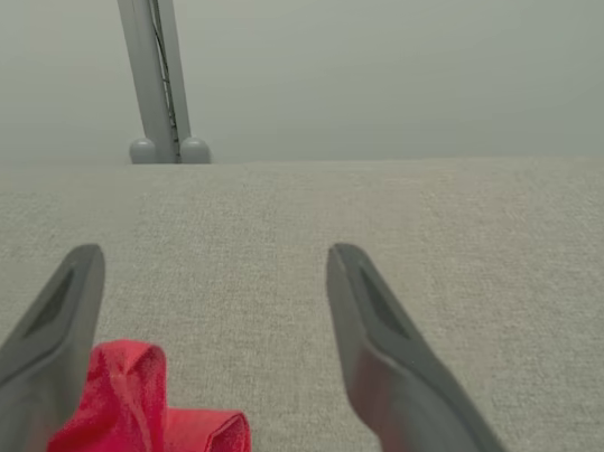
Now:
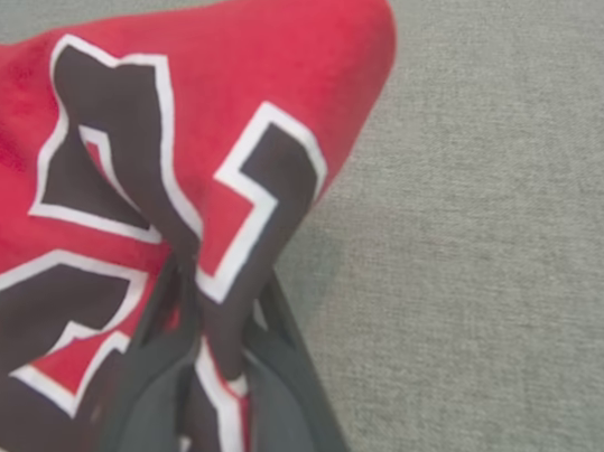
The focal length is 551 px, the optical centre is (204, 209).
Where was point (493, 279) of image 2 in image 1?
out of view
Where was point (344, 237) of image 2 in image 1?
out of view
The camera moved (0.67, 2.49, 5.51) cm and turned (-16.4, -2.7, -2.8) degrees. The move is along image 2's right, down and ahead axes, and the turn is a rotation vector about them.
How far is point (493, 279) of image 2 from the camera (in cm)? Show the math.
Same point in image 1: out of view, so can't triangulate
Depth by eye ~ 14.4 cm
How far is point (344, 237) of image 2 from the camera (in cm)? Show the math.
Same point in image 1: out of view, so can't triangulate
Depth by eye ~ 15.5 cm
